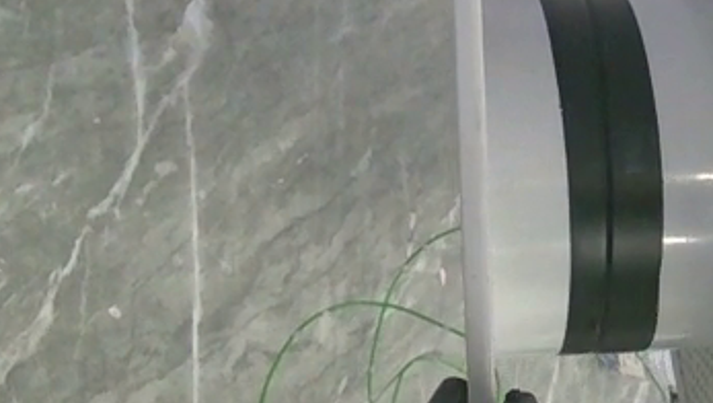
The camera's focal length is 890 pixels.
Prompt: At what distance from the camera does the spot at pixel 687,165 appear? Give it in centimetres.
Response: 16.6 centimetres

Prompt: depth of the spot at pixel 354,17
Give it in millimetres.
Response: 412 millimetres

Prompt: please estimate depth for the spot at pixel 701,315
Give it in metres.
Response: 0.174 metres

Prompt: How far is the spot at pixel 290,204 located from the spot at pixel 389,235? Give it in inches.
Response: 2.6 inches

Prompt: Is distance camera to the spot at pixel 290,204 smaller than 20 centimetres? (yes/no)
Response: no

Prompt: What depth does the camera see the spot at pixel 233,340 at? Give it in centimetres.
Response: 36.9 centimetres

